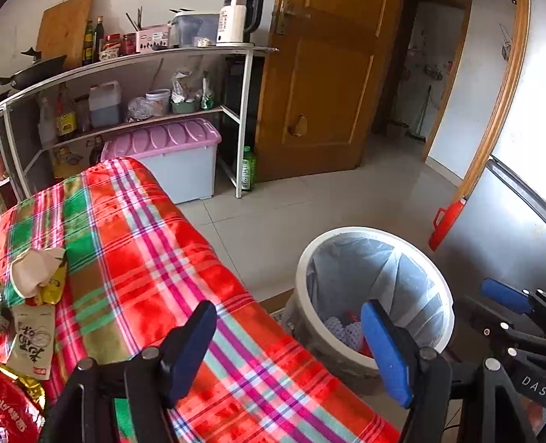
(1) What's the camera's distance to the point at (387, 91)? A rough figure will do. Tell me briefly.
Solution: It's 2.3m away.
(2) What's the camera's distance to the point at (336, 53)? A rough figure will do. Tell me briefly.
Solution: It's 1.0m away.
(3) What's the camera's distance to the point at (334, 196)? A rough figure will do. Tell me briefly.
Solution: It's 1.3m away.
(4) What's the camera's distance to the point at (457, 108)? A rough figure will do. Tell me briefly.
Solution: It's 1.7m away.
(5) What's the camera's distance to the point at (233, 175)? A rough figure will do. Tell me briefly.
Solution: It's 1.3m away.
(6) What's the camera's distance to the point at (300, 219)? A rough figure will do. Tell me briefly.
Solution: It's 1.2m away.
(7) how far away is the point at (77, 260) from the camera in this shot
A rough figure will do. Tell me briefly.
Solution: Estimated at 0.2m.
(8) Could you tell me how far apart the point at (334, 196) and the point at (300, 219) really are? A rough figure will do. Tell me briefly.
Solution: Approximately 0.3m.
